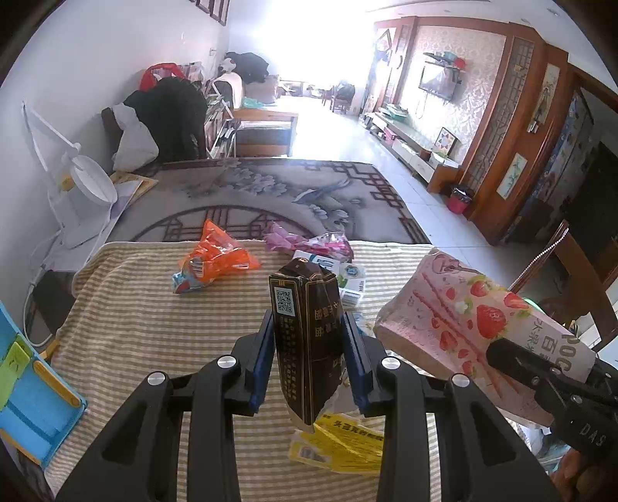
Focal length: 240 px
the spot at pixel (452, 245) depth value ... 1770 mm
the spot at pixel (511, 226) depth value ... 1757 mm
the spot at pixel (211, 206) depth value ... 460 mm
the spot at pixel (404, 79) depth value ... 2773 mm
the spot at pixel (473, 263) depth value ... 1662 mm
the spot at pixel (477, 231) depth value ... 2025 mm
